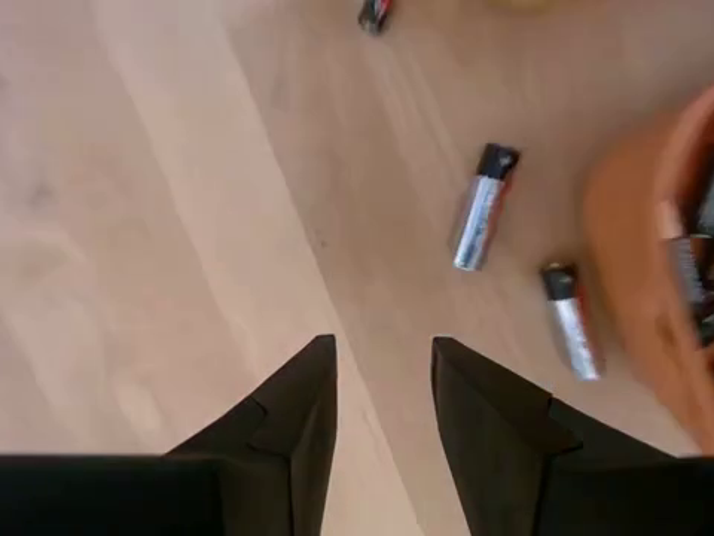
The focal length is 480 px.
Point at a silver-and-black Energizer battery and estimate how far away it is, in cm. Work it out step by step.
Location: (499, 158)
Endpoints: (461, 269), (503, 146)
Span in the image = sqrt((503 - 461)^2 + (269 - 146)^2) = 130 px
Actual span: about 5.2 cm
Distance = focal length * actual span / span in the image = 480 * 5.2 / 130 = 19.2 cm
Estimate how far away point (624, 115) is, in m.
0.19
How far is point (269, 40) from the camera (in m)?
0.19
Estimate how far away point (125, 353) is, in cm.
22.4
